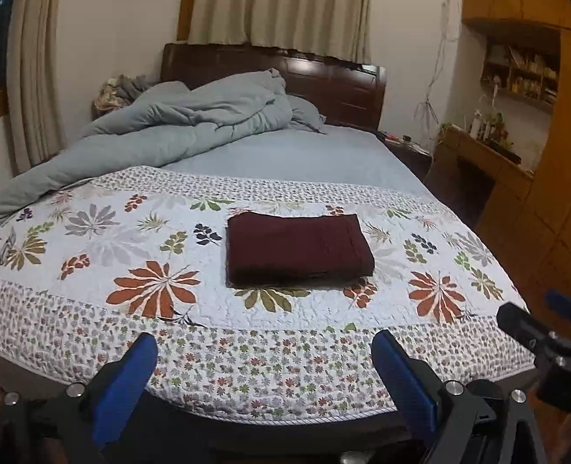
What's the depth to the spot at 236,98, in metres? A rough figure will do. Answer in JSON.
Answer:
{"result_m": 1.29}
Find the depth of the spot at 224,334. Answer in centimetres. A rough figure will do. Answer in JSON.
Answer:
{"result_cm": 40}
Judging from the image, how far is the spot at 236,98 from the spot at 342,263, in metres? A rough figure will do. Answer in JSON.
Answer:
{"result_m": 1.17}
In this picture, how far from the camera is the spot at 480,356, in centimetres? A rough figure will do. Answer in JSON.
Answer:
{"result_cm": 40}
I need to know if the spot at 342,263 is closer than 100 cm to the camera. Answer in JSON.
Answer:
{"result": true}
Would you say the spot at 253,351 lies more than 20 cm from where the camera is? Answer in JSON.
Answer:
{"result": true}
